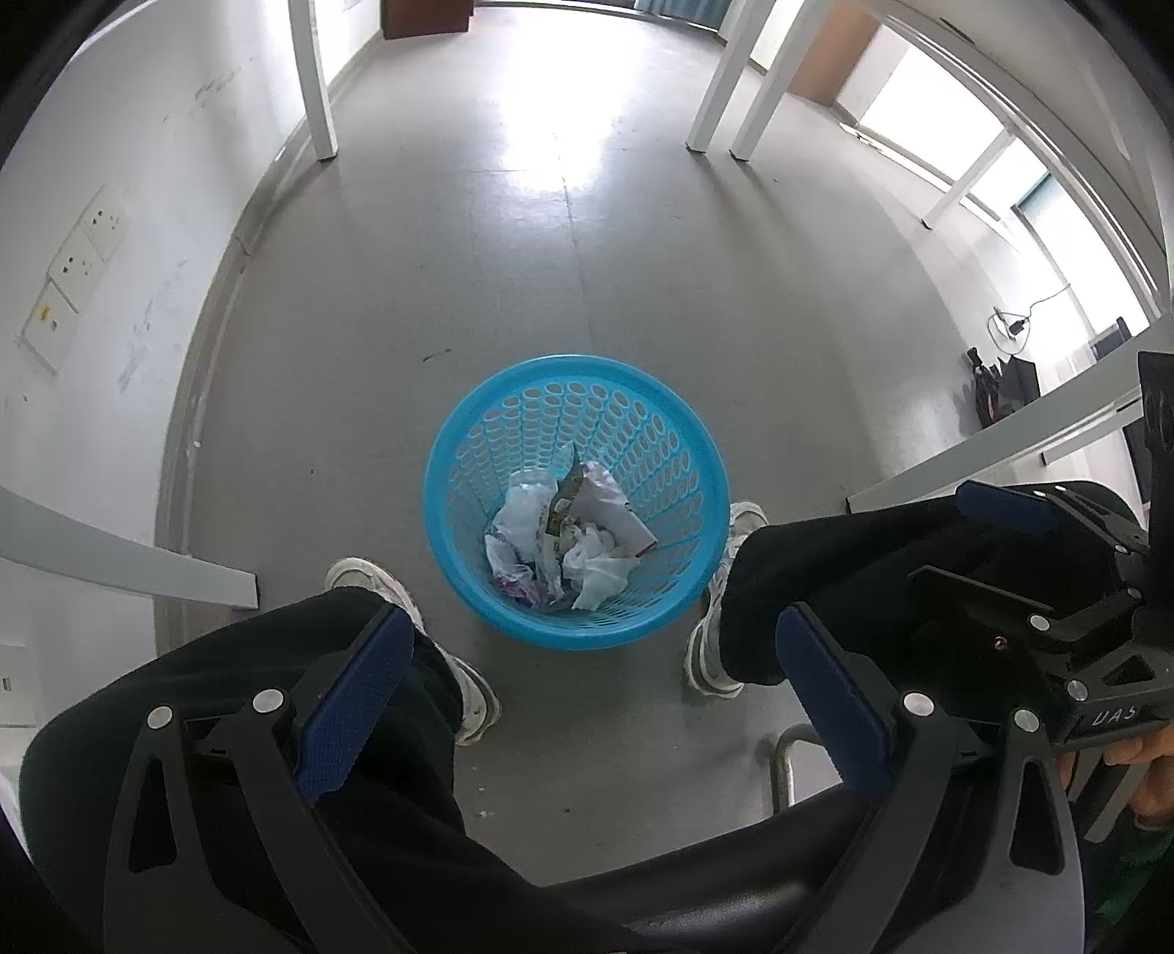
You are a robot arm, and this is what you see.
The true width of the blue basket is 10.2 inches.
